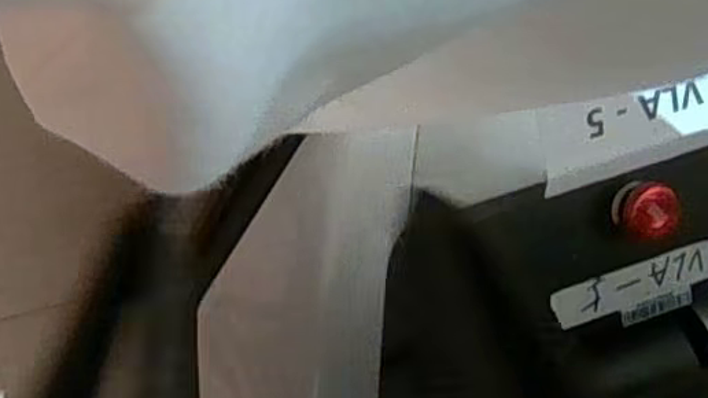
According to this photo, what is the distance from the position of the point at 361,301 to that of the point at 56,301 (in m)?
0.30

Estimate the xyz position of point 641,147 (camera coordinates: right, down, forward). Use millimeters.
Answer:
(132, -23, 447)

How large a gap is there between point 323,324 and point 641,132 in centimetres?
17.4

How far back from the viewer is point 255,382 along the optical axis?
407 mm

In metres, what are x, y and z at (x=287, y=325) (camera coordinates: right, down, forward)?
(-0.030, 0.058, 0.405)

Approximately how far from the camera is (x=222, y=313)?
39.9 cm

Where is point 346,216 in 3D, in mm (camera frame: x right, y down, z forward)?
(-4, 8, 404)

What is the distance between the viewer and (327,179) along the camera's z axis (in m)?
0.40

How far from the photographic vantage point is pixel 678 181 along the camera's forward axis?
1.509 ft

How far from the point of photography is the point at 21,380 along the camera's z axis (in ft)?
2.03

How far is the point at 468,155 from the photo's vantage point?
417 mm

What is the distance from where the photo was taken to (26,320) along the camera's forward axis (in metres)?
0.61

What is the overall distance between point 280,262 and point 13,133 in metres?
0.28

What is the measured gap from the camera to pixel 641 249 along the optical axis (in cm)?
46.3

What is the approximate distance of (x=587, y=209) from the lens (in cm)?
44.6
